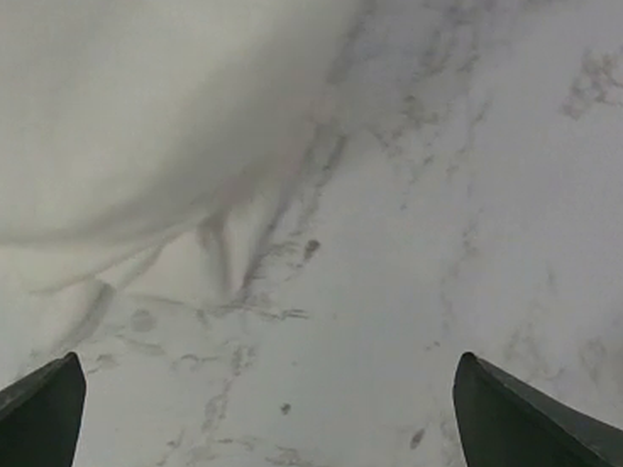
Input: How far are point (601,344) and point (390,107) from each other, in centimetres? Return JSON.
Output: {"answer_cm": 19.6}
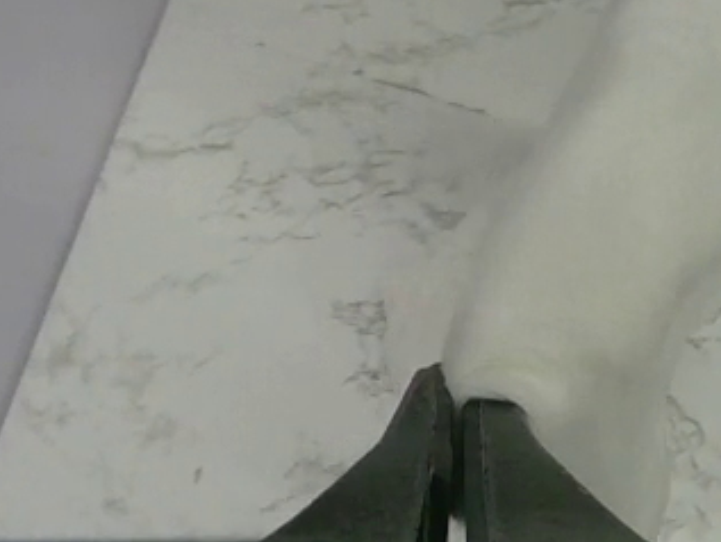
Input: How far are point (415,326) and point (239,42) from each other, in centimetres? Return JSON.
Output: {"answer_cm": 24.9}
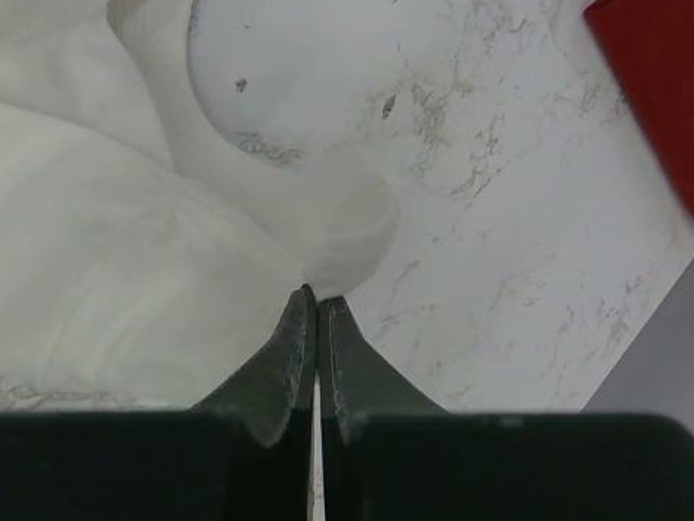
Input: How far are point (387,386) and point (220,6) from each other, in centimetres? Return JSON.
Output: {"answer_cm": 22.1}
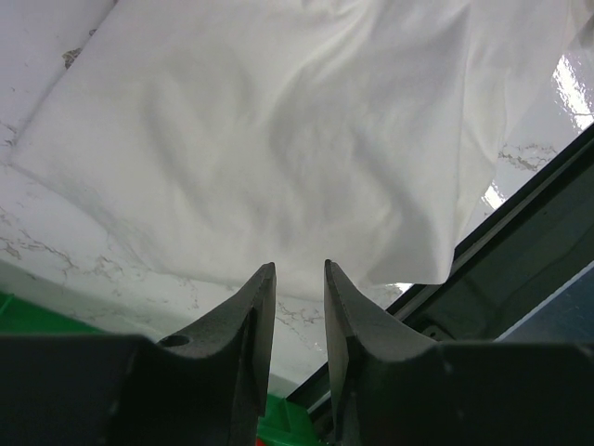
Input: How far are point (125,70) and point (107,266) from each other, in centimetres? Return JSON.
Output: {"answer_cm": 13.5}
